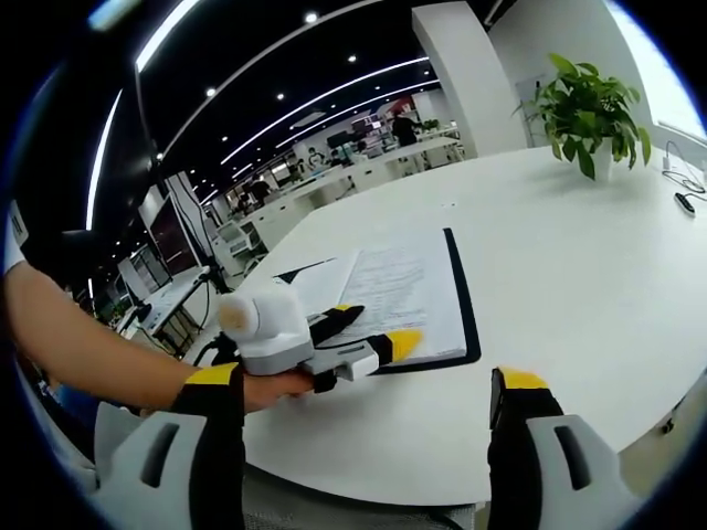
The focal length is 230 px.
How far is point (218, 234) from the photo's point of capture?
3114 millimetres

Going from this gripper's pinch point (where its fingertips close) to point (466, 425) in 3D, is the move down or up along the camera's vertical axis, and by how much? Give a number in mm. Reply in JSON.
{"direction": "down", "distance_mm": 72}

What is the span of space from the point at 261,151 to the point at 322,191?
10.776 ft

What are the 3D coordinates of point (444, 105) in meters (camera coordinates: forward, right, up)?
(5.012, 2.276, 4.622)

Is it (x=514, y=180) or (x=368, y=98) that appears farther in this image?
(x=368, y=98)

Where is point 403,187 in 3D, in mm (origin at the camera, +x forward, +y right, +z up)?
(914, 169, 348)

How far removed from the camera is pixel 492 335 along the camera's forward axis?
221 mm

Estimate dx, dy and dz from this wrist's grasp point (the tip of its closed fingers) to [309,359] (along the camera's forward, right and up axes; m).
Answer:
(0.067, -0.051, -0.016)

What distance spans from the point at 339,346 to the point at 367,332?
0.078 m

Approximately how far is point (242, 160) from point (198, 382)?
6.517 meters

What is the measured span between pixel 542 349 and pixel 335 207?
1.056m

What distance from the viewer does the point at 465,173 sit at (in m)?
0.769

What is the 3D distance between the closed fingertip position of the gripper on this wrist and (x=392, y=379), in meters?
0.123

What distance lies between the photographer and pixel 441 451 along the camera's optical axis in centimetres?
14.5

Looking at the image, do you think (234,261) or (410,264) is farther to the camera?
(234,261)

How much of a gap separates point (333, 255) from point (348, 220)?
0.263 m

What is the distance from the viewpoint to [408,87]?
4.786 m

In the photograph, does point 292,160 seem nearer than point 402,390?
No

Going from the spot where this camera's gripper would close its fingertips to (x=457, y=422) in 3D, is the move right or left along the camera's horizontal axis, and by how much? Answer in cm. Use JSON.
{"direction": "right", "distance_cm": 7.9}

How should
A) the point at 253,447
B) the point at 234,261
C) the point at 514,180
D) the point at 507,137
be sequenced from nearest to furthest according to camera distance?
the point at 253,447, the point at 514,180, the point at 507,137, the point at 234,261

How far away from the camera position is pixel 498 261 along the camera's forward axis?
312mm

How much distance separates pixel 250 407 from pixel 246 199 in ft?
18.596

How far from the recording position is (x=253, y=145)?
4.886 m

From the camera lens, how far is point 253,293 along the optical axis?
0.159 m

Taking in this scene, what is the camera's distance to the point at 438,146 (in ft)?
7.010

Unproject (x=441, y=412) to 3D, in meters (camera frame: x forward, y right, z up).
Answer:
(0.177, 0.072, -0.130)

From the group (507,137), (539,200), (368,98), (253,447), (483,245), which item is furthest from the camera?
(368,98)
